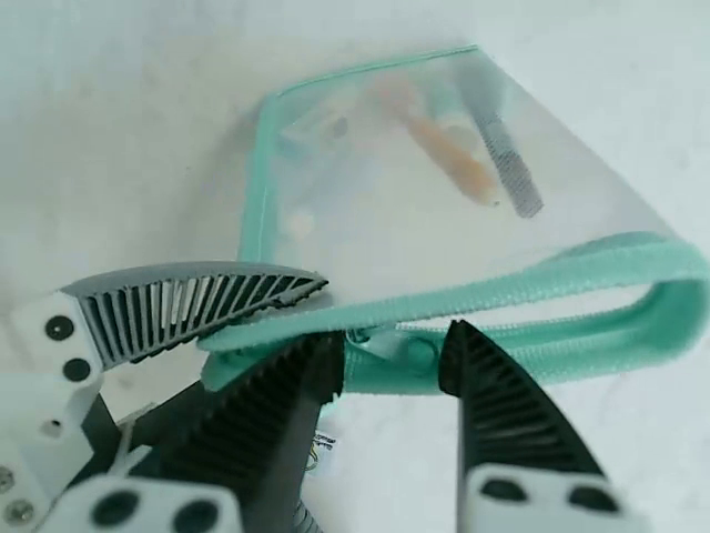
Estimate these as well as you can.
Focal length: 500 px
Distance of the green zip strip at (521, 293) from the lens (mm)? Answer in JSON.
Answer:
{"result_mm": 127}
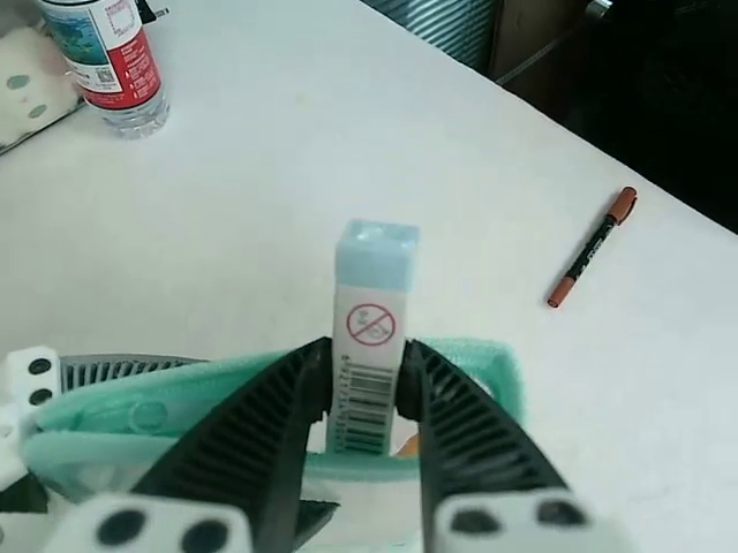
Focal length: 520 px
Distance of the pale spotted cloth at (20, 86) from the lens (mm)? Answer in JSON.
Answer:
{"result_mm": 407}
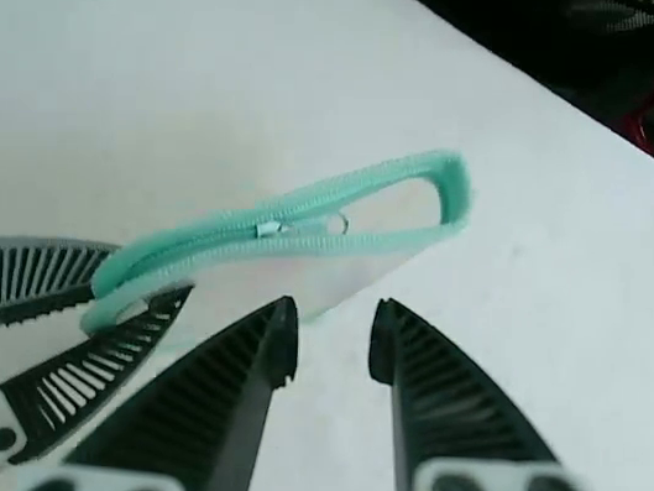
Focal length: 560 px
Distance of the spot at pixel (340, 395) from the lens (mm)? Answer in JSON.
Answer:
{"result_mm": 358}
